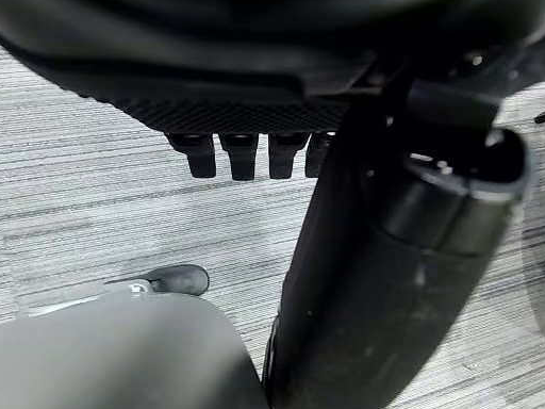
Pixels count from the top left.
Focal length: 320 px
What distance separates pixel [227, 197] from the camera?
59.9 cm
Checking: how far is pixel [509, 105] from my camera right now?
79.3 cm
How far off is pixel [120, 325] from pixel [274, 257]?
51.3 cm
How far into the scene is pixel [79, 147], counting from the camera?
54.9 cm
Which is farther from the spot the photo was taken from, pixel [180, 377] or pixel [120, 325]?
pixel [120, 325]
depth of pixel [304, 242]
6.2 cm
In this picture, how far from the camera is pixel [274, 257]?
61.2 cm
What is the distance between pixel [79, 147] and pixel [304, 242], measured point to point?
59.8 cm
